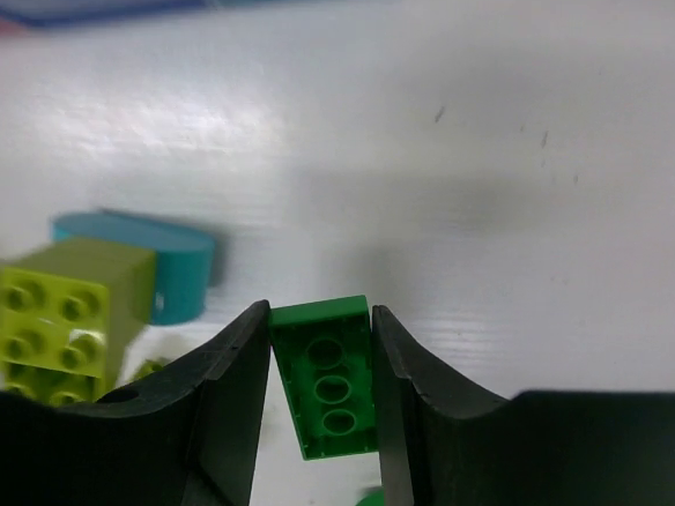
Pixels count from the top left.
Q: Quick one: depth of pixel x=516, y=474? Measure in m. Leave out the unit.
A: 0.035
Q: Quick one: depth of pixel x=201, y=373? Measure in m. Leave out the unit.
A: 0.088
Q: Quick one: depth of pixel x=428, y=361? Measure in m. Leave out the unit.
A: 0.095
Q: Quick one: depth of pixel x=507, y=99? Measure in m. Leave out the unit.
A: 0.190
Q: Quick one: depth of pixel x=36, y=261? Measure in m. Leave out the unit.
A: 0.138
Q: Quick one: depth of pixel x=34, y=348? Measure in m. Leave out the unit.
A: 0.135
Q: How far does pixel x=402, y=455 lie from the point of view of this shot? Measure in m. Leave out the unit.
A: 0.069
